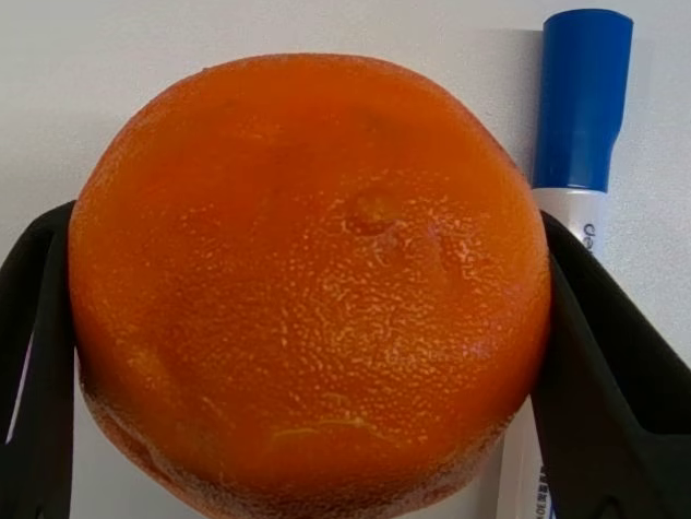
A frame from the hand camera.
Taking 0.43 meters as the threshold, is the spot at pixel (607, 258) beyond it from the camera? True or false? False.
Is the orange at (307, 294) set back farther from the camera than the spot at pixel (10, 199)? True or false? False.
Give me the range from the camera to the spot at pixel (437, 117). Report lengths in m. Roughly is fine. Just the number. 0.10
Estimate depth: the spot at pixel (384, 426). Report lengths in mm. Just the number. 83
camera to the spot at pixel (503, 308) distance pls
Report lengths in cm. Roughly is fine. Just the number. 9
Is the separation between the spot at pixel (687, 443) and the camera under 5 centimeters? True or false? False.
